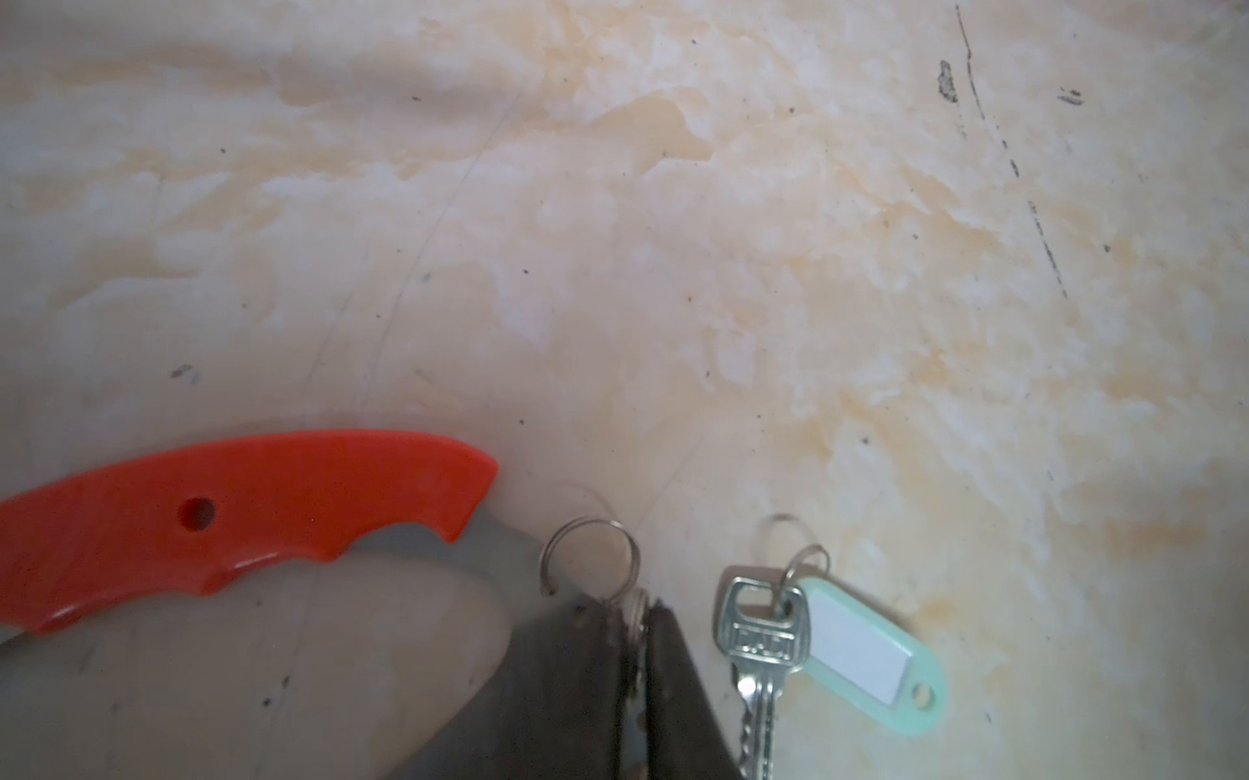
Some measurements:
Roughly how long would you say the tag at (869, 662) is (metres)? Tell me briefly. The length of the tag at (869, 662) is about 0.040 metres.
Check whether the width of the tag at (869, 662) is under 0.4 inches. Nope.
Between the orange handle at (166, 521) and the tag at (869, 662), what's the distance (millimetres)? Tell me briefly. Straight-line distance, the orange handle at (166, 521) to the tag at (869, 662): 165 millimetres.
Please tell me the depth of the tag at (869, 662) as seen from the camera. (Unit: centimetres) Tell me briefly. Relative to the camera, the tag at (869, 662) sits at a depth of 11.5 centimetres.
